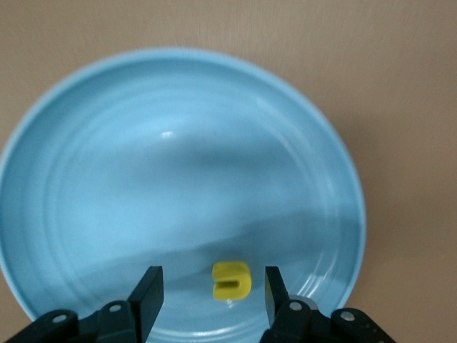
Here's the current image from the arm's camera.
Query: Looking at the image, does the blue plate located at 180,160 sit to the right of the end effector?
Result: nope
